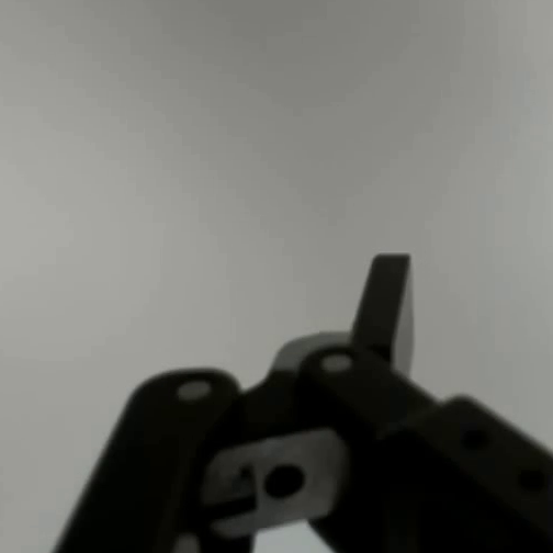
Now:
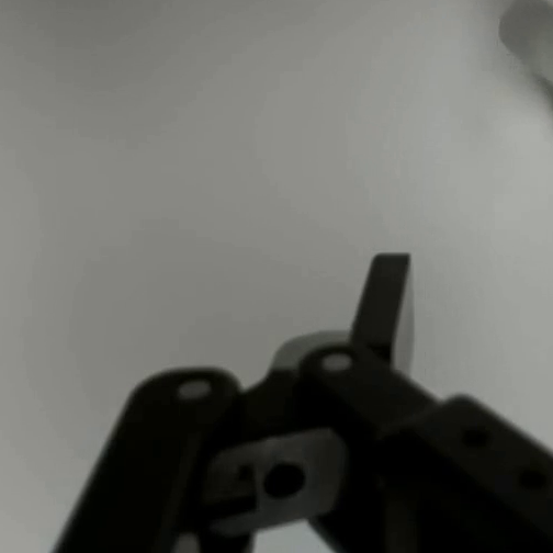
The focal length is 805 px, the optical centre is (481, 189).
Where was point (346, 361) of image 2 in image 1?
on the gripper
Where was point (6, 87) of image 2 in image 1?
out of view
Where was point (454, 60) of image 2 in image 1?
out of view
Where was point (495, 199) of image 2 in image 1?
out of view
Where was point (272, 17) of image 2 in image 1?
out of view
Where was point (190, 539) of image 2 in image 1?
on the gripper
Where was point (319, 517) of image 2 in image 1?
on the gripper
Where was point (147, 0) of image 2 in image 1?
out of view
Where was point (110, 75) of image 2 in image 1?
out of view
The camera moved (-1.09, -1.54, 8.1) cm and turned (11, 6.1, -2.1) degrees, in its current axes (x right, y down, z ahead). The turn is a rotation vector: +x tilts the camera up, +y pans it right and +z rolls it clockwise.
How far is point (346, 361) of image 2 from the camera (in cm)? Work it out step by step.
In image 1: it moves with the camera, so can't triangulate
Depth ~ 11.6 cm
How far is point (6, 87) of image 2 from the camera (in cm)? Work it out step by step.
In image 1: out of view, so can't triangulate
Depth ~ 29.8 cm
